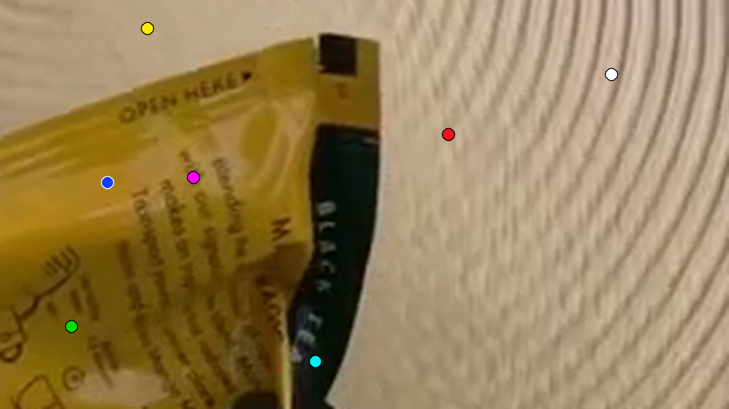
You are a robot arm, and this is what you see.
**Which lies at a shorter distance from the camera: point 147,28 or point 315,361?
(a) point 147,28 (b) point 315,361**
(b)

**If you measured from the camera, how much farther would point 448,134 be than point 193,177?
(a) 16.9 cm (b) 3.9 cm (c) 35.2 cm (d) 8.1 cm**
(d)

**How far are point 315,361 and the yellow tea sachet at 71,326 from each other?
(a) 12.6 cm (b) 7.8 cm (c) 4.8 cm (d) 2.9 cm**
(d)

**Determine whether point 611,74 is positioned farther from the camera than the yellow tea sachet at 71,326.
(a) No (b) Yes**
(b)

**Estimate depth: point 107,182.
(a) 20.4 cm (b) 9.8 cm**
(b)

